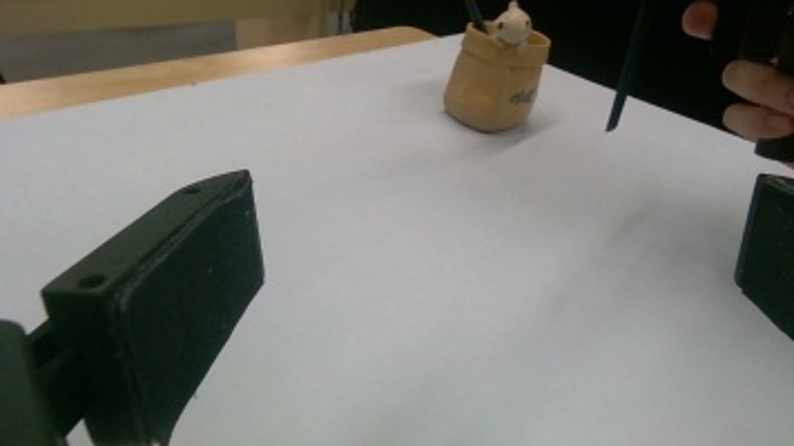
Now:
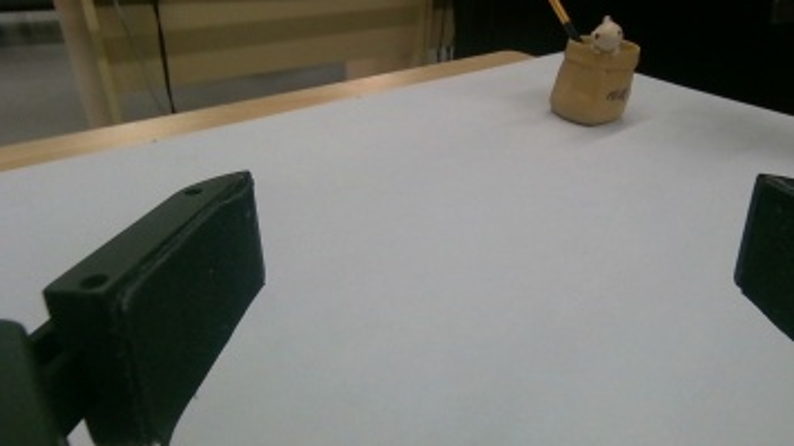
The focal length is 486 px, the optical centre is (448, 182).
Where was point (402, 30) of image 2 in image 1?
out of view
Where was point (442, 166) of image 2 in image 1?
[291, 196]
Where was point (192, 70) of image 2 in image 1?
[29, 19]
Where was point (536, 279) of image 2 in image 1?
[397, 400]
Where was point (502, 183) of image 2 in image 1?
[371, 224]
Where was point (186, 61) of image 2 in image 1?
[15, 8]
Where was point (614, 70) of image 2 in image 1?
[519, 67]
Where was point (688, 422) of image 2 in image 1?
out of view
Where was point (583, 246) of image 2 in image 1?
[469, 328]
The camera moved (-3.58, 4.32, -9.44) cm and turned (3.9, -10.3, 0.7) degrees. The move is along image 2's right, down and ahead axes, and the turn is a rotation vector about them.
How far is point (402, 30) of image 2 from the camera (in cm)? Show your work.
Same point in image 1: out of view, so can't triangulate
Estimated depth: about 200.3 cm
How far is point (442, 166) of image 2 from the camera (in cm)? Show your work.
Same point in image 1: (291, 196)
Lens distortion: small
With the camera's turn undone = (291, 196) rotated by (-3.9, 10.3, -0.7) degrees = (383, 229)
Shift in y = 229 - 166 = 63 px
Pixels from centre = 229 - 182 = 47 px
Depth = (focal length * move down - pixels from centre * move ahead) / shift = (486 * 4.32 - 47 * (-9.44)) / 63 = (2099.52 - (-443.68)) / 63 = 2543.2 / 63 = 40.4 cm
